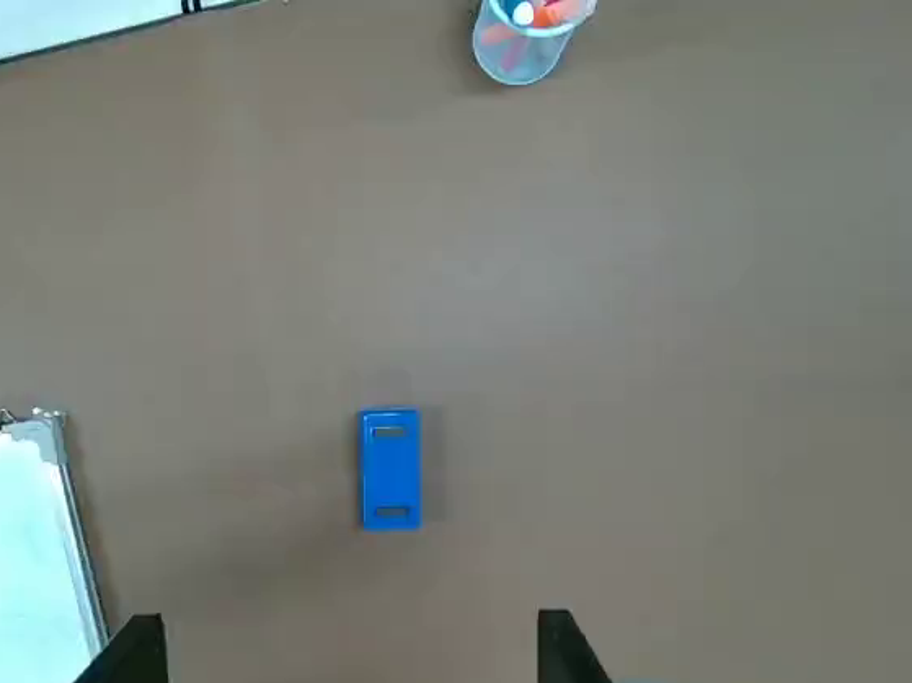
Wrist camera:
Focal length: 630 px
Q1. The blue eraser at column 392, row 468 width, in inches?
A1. 2.1 in

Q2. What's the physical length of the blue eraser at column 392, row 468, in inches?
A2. 4.4 in

